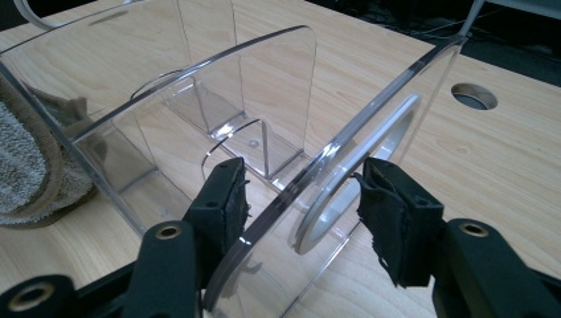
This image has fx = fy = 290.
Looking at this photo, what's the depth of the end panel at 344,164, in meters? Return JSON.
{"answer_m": 0.090}

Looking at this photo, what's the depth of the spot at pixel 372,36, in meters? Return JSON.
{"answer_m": 0.414}

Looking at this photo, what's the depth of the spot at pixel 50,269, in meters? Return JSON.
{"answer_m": 0.193}

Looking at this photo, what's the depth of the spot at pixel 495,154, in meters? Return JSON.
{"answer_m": 0.271}

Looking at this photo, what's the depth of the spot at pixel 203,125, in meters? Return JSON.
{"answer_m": 0.272}

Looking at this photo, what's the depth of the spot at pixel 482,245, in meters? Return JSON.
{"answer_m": 0.060}

